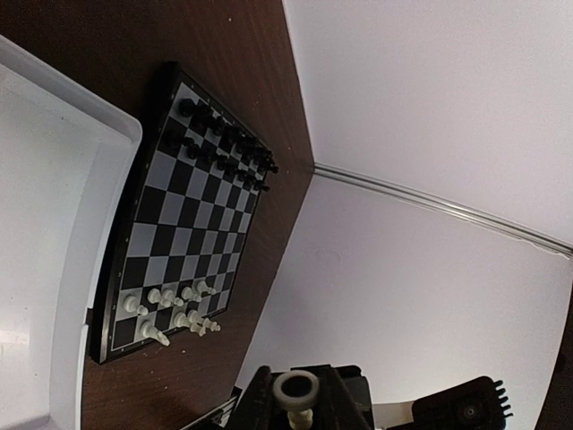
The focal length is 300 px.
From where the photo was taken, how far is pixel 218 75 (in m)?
0.30

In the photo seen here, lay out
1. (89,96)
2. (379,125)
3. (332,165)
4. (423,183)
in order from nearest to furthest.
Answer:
(89,96) < (379,125) < (423,183) < (332,165)

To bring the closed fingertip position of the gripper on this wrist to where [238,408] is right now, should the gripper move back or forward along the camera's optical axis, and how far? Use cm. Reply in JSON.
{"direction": "back", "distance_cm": 2.6}

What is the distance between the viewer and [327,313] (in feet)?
2.66

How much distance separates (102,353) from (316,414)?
238 millimetres

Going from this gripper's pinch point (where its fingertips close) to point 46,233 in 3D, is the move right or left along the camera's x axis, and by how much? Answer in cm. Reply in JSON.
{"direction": "left", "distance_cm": 17.3}

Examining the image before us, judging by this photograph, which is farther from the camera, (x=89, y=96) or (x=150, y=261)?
(x=150, y=261)

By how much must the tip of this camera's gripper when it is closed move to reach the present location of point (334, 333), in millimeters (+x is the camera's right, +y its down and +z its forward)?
(107, 248, 696)

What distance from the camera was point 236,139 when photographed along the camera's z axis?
0.34 metres

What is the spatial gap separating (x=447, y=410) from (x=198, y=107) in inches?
12.06

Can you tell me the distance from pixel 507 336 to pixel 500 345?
37 millimetres

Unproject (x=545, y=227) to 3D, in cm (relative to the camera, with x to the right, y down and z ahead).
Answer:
(80.2, 1.2, 73.5)

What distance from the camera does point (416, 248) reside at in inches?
32.87

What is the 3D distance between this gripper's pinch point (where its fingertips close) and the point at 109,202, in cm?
16.4

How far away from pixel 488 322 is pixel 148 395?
0.87 metres

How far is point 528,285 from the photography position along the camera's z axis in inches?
29.33

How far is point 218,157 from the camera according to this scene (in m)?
0.31

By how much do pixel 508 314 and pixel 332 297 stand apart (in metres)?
0.55

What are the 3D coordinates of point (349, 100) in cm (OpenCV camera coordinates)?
(11.6, -26.1, 59.7)

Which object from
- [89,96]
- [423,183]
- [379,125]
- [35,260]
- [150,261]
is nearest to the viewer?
[89,96]

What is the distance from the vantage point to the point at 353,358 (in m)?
0.76

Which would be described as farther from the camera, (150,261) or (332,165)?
(332,165)

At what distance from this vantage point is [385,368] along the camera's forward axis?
0.74 metres

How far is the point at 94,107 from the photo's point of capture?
0.14 meters

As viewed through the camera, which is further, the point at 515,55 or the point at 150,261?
the point at 515,55

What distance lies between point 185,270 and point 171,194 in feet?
0.34

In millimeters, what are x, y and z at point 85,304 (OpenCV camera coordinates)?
(-146, 56, 170)
